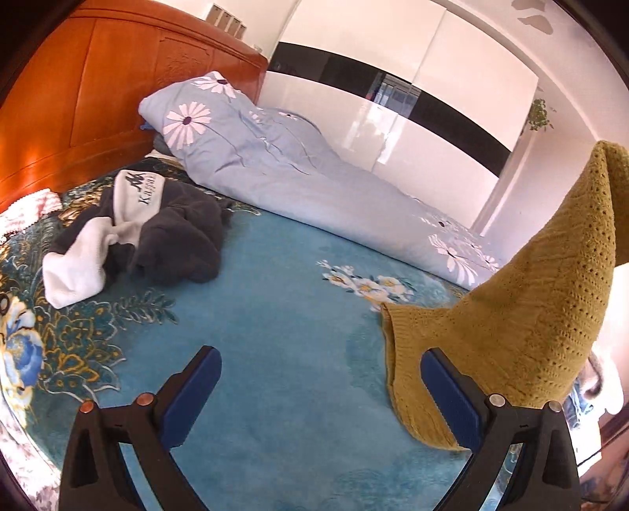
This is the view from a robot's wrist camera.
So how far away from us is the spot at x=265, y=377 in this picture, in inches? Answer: roughly 10.6 inches
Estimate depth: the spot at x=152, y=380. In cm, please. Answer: roughly 20.0 centimetres
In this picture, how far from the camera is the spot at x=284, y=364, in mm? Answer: roughly 293 millimetres
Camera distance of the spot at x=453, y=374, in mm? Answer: roughly 83 millimetres
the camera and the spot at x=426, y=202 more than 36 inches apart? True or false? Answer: true
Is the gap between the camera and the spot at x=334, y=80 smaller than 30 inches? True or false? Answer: false
